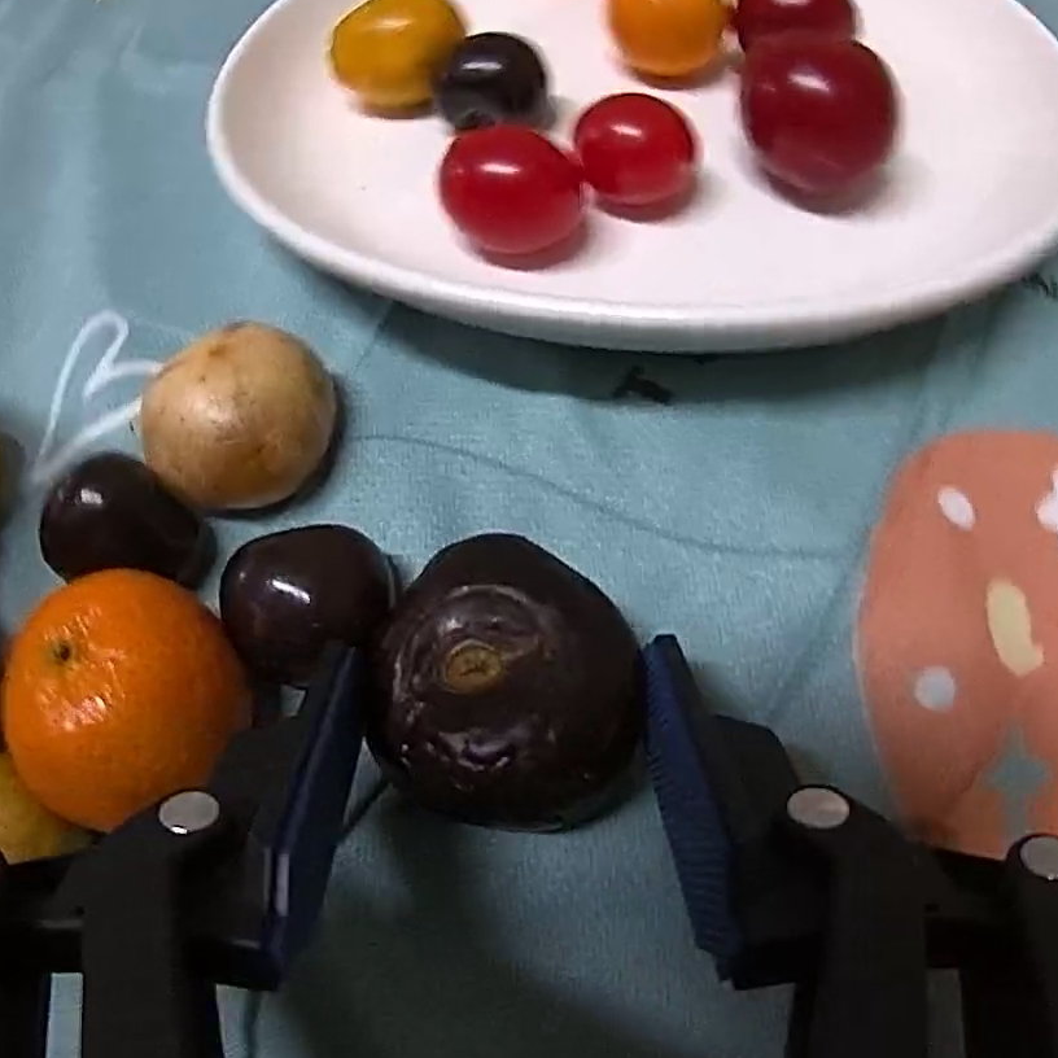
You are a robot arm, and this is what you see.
Which side of the pale round fruit at [239, 415], right or left from the camera's view, can a gripper come in from sideways with no risk of bumping the wrinkled dark purple fruit at [503, 694]? Return JSON. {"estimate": "left"}
If this photo were printed on thin paper and viewed through the back against a light, would the wrinkled dark purple fruit at [503, 694] appear to the left or right of the pale round fruit at [239, 415]? Return JSON. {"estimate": "left"}
